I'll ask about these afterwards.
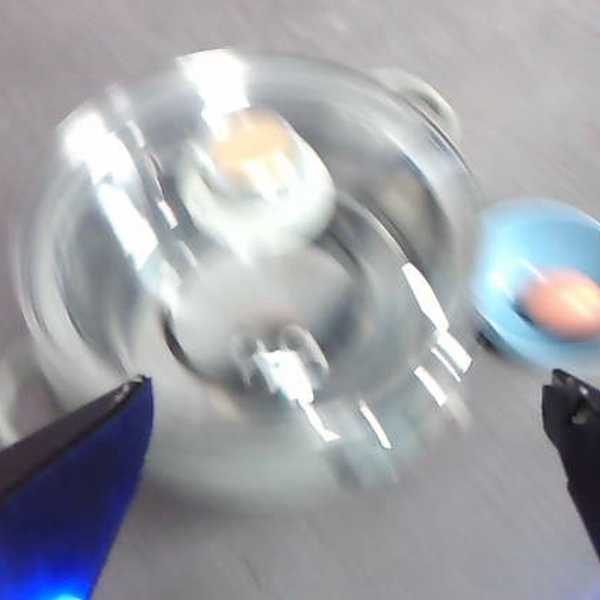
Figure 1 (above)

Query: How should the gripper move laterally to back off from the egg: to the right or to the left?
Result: left
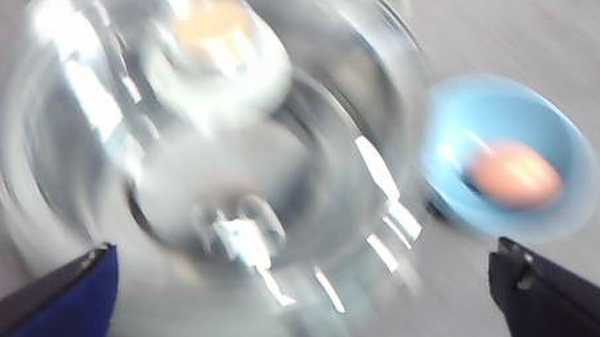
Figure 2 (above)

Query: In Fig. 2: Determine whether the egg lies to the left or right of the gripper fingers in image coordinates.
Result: right
